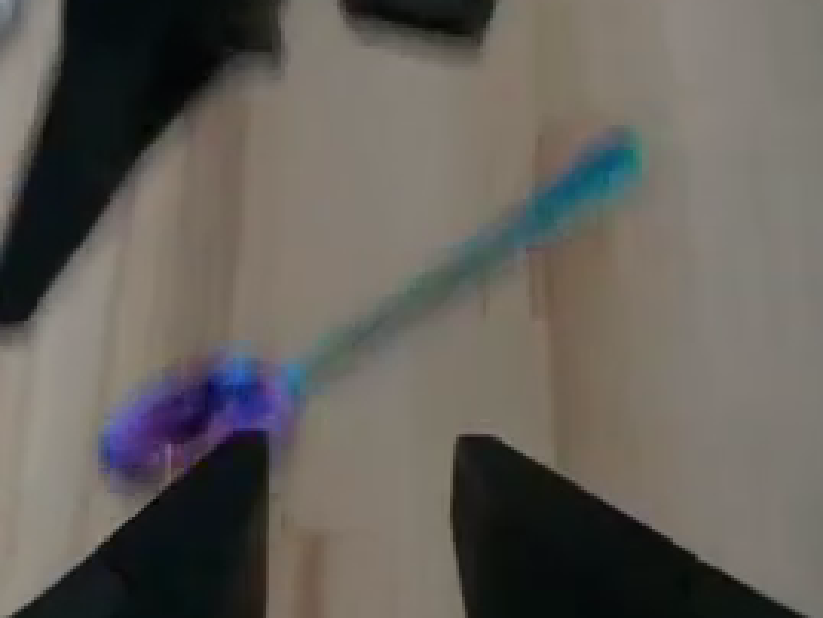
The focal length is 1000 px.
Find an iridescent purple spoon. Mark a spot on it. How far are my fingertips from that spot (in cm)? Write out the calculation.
Where the fingertips would meet: pixel (380, 491), depth ≈ 11.0 cm
Iridescent purple spoon: pixel (230, 396), depth ≈ 34.0 cm
Forward = object depth - fingertip depth = 34.0 - 11.0 = 23.0 cm
Right of the fingertips ≈ -3.0 cm
Down from the fingertips ≈ 0.8 cm
Total distance = sqrt(forward^2 + right^2 + down^2) = sqrt(23.0^2 + (-3.0)^2 + 0.8^2) = 23.2 cm
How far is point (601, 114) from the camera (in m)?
0.338
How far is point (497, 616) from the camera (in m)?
0.092
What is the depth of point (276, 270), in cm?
36.5
